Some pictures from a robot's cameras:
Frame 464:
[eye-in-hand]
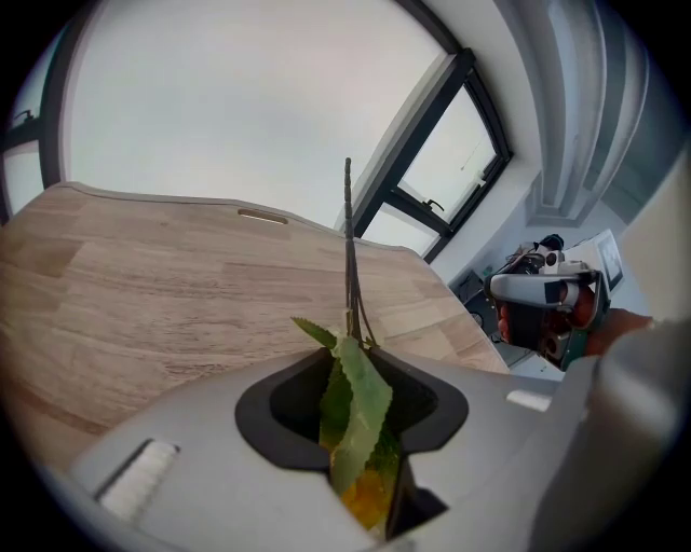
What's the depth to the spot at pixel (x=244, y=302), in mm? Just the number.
180
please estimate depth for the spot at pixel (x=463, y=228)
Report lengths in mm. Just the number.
1125
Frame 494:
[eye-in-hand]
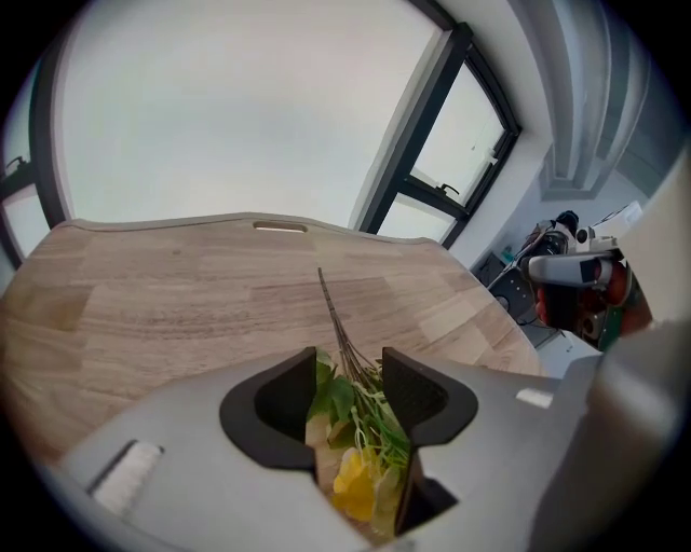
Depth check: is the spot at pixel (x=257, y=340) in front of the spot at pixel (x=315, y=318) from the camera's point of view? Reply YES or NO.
YES.
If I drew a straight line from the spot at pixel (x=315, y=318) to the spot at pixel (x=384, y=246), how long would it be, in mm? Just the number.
305
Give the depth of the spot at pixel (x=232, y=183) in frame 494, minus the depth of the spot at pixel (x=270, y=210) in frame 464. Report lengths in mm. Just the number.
141
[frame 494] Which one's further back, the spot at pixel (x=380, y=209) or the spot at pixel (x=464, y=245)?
spot at pixel (x=464, y=245)
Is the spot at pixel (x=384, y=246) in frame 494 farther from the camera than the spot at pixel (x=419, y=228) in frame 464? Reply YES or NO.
NO.
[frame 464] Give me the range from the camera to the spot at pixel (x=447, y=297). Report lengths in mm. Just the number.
538
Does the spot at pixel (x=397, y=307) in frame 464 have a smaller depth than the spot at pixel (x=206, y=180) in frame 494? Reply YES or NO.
YES.
